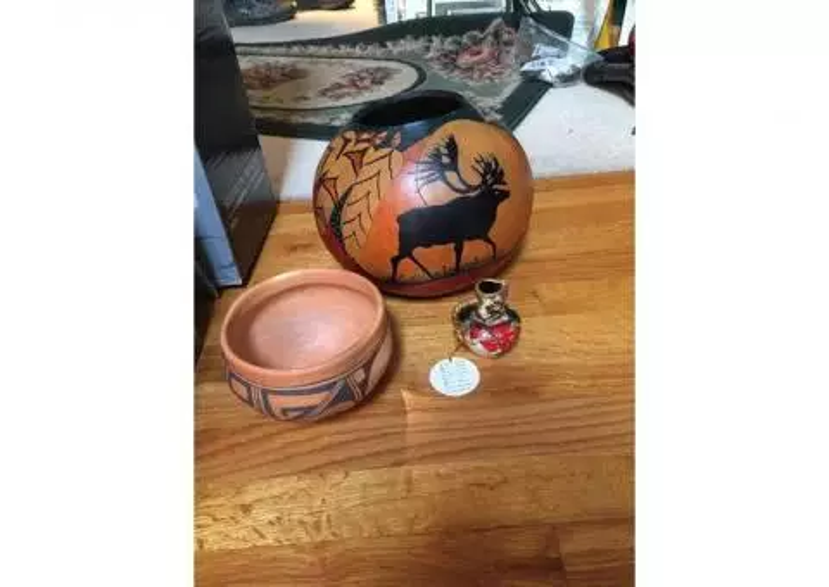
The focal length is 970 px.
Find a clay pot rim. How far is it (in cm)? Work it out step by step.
Pixel: (325, 366)
Opposite edges: (223, 353), (384, 308)
Size in pixels = √((384 - 223)² + (353 - 308)²) = 167 px
Actual size ≈ 13.4 cm
Distance from the camera = focal length · actual size / size in pixels = 970 · 13.4 / 167 = 77.8 cm
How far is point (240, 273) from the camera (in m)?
0.99
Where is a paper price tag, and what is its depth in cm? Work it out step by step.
Pixel: (455, 377)
Opposite edges: (429, 377), (479, 377)
Size in pixels = 479 - 429 = 50 px
Actual size ≈ 4.5 cm
Distance from the camera = focal length · actual size / size in pixels = 970 · 4.5 / 50 = 87.3 cm
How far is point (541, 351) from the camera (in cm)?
87.9
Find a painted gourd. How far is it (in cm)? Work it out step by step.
Pixel: (423, 195)
Opposite edges: (315, 189), (531, 201)
Size in pixels = √((531 - 315)² + (201 - 189)²) = 216 px
Actual size ≈ 19.2 cm
Distance from the camera = focal length · actual size / size in pixels = 970 · 19.2 / 216 = 86.2 cm
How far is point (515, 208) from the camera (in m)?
0.88
